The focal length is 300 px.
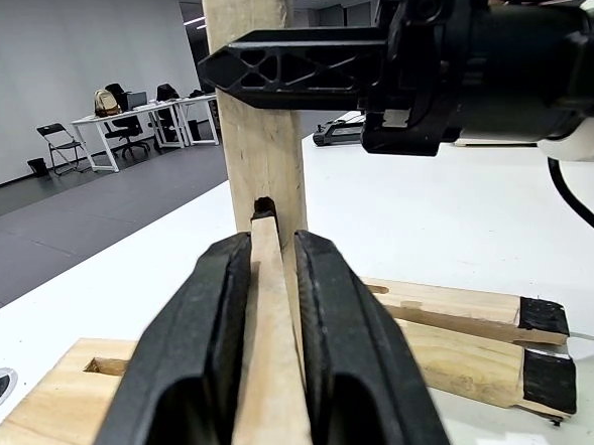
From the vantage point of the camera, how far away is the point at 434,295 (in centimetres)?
25.0

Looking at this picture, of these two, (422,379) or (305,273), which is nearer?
(422,379)

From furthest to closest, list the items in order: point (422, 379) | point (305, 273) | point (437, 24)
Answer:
point (437, 24) > point (305, 273) > point (422, 379)

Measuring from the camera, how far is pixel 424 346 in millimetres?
212

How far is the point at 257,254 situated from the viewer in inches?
3.93

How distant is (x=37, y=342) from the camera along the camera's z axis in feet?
0.99

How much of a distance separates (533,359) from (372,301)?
0.641 feet

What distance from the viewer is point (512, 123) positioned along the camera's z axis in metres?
0.12

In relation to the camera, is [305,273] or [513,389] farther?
[513,389]

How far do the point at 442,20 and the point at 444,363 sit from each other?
192mm

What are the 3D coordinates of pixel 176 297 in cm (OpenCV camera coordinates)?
(-2.6, 1.6, 6.4)

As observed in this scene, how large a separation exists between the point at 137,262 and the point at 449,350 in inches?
15.67

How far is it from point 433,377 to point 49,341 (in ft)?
1.17

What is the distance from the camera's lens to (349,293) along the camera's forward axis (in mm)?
65

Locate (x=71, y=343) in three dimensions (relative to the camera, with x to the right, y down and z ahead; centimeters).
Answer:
(-22.5, 12.1, 29.7)

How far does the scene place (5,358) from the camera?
285 mm

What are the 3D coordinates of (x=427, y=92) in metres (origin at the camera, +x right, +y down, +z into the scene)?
(0.049, -0.049, 0.117)

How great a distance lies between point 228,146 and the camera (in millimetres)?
148

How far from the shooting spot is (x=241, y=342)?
2.65 inches

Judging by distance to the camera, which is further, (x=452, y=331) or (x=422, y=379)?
(x=452, y=331)

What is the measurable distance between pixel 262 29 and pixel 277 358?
0.13 metres

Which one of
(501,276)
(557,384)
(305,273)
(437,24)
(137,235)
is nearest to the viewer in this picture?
(305,273)

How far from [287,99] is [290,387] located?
0.11 metres
